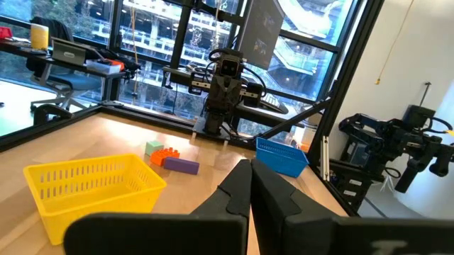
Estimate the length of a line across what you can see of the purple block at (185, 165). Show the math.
Physical span ≈ 7.5 cm
Opposite edges: (164, 162), (198, 168)
Span in pixels = √((198 − 164)² + (168 − 162)²) = 35 px
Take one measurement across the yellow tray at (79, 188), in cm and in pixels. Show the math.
Physical span ≈ 15.6 cm
Opposite edges: (38, 207), (149, 167)
Span in pixels = √((149 − 38)² + (207 − 167)²) = 118 px
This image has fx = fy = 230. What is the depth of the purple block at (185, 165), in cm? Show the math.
Distance = focal length × physical span / span in pixels = 230 × 7.5 / 35 = 49.3 cm
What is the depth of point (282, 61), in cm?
344.6
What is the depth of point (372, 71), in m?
2.849
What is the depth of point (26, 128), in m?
0.472
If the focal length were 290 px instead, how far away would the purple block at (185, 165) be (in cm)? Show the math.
Distance = focal length × physical span / span in pixels = 290 × 7.5 / 35 = 62.1 cm
